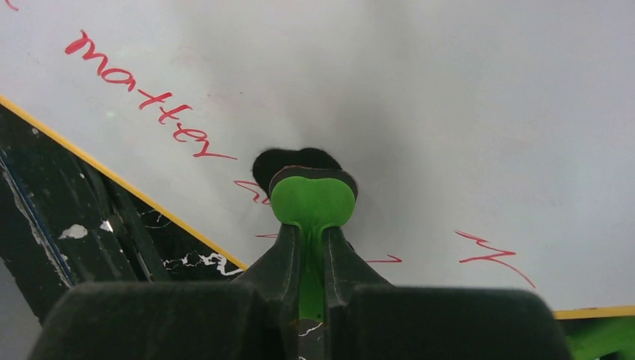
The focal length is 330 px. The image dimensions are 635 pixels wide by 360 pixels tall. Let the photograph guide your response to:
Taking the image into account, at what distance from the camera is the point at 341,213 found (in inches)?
4.95

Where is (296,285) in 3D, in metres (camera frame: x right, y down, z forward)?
(-0.005, 0.024, 0.075)

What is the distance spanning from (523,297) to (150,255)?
0.985 feet

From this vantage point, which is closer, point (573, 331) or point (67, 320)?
point (67, 320)

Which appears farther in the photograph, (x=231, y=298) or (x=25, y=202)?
(x=25, y=202)

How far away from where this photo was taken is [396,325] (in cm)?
3.2

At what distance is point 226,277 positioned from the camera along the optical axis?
270 mm

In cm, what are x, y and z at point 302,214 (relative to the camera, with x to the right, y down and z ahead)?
(-0.6, 1.2, 12.6)

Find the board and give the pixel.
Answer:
(419,98)

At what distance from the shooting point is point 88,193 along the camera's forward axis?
27.6 centimetres

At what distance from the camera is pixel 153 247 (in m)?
0.28

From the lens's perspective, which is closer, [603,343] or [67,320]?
[67,320]

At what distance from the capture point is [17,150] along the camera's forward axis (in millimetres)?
274

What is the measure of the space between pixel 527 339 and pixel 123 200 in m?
0.30

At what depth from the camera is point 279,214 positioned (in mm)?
126

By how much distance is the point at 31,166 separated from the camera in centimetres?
27.6

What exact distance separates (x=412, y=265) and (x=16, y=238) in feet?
1.13

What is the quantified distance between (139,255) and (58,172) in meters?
0.10

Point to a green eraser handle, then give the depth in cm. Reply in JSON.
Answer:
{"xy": [312, 201], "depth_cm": 12.4}
